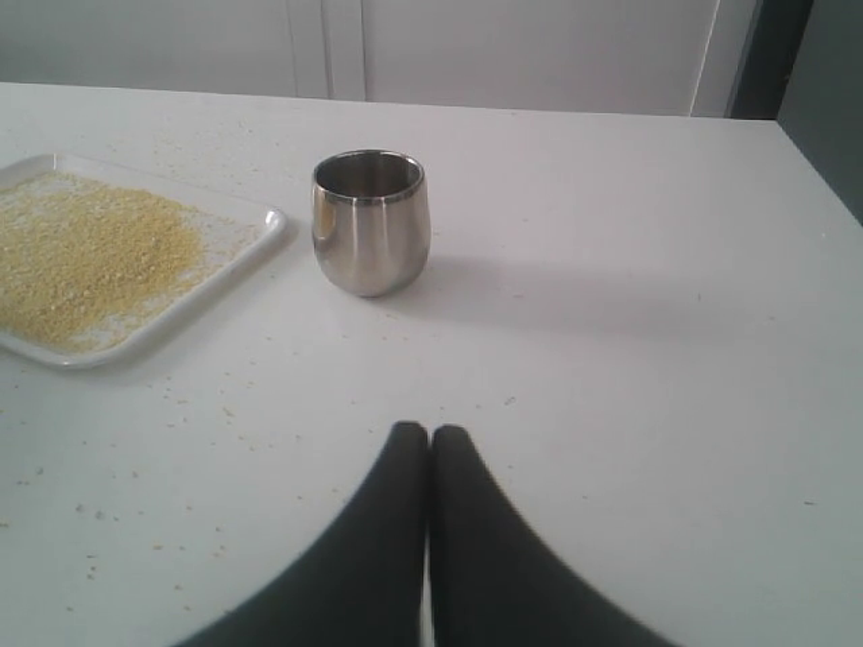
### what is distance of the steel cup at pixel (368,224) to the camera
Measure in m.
Estimated at 0.419 metres.

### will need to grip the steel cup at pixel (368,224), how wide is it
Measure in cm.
7.9 centimetres or so.

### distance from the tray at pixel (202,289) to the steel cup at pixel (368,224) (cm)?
I'd say 13.0 centimetres.

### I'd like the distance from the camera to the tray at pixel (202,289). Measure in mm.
It's 459 millimetres away.

